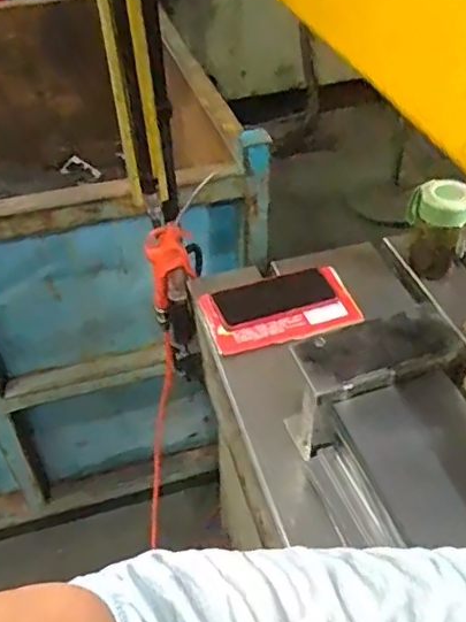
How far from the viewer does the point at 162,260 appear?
94.4 cm

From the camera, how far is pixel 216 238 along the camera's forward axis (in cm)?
122.7

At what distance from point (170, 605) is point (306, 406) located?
44.9 cm

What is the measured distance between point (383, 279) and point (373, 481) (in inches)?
16.62

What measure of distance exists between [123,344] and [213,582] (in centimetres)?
110.1

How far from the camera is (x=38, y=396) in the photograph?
53.30 inches

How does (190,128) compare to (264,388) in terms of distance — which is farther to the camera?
(190,128)

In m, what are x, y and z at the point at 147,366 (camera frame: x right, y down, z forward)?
(-0.188, 0.122, 1.415)

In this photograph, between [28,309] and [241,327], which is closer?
[241,327]

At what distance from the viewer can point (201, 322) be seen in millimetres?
880

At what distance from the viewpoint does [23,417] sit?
139.9cm

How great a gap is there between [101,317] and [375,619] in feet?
3.525

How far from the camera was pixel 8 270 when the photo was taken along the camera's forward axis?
3.757ft

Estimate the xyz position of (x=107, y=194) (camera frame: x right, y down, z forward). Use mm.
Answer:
(-213, -197, 1092)

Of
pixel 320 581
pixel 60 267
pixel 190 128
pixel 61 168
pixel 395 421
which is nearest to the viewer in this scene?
pixel 320 581

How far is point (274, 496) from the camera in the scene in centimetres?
68.5

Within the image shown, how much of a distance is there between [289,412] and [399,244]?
1.111ft

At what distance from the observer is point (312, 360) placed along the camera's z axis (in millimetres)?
631

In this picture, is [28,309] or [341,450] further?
[28,309]

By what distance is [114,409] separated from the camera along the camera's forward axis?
1.508 m

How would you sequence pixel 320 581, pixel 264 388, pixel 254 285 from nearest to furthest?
pixel 320 581
pixel 264 388
pixel 254 285

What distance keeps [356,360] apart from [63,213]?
64.7cm

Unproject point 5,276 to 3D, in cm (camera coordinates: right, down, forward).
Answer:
(-41.1, -6.2, 115.1)
